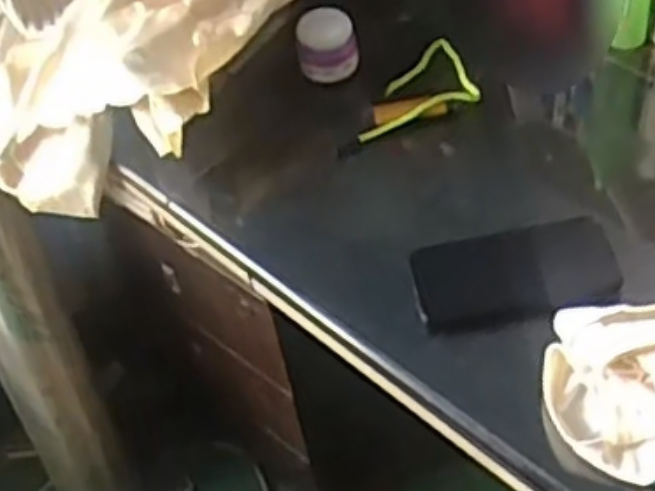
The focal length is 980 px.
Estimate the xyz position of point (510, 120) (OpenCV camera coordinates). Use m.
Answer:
(0.219, -0.150, 1.174)

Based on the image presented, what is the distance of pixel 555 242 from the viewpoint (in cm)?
77.9

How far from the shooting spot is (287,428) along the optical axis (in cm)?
131.8

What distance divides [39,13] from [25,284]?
15.62 inches

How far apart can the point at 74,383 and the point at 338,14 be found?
70.1cm

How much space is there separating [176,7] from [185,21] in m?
0.017

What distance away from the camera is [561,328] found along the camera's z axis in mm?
723

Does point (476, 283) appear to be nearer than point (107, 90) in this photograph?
Yes

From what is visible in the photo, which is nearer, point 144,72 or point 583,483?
point 583,483

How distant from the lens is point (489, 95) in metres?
1.173

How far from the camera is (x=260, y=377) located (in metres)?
1.308

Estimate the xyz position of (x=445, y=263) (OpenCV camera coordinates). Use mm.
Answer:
(94, 15, 784)

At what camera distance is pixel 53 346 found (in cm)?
133.2

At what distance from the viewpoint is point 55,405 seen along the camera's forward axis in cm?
140.8

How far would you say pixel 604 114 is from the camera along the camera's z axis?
108.6 cm

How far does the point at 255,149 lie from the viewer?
3.174ft

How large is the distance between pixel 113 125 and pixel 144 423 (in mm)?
866

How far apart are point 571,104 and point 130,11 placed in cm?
51.3

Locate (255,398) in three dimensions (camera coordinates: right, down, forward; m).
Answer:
(-0.098, 0.211, 1.355)

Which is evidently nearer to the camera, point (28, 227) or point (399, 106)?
point (399, 106)

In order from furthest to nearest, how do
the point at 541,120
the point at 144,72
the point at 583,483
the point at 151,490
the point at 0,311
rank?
1. the point at 151,490
2. the point at 0,311
3. the point at 541,120
4. the point at 144,72
5. the point at 583,483

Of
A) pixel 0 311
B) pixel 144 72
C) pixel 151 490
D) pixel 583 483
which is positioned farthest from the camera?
pixel 151 490

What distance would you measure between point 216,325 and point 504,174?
421mm
